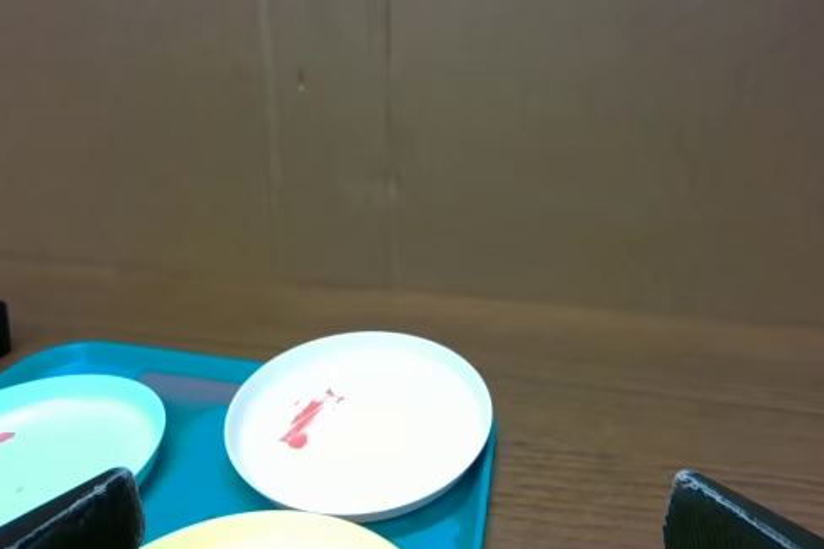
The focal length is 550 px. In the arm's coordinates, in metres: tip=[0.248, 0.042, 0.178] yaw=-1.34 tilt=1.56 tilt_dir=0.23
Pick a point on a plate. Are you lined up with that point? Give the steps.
Plate: pixel (358, 421)
Where the gripper would land if lowered straight down: below the picture
Gap right in the picture: about -0.033 m
Gap up in the picture: about 0.257 m
Picture right, in the arm's axes = (cos(yaw), sin(yaw)) = (cos(-1.34), sin(-1.34)) = (0.229, -0.973)
Picture up, in the arm's axes = (-sin(yaw), cos(yaw)) = (0.973, 0.229)
Move = gap right * picture right + gap up * picture up = -0.033 * (0.229, -0.973) + 0.257 * (0.973, 0.229) = (0.243, 0.091) m
Goal = tip + move = (0.248, 0.042) + (0.243, 0.091) = (0.491, 0.133) m
Distance to move = sqrt(0.243^2 + 0.091^2) = 0.259 m
Lined up (within 0.02 m)? 0.259 >= 0.02, so no
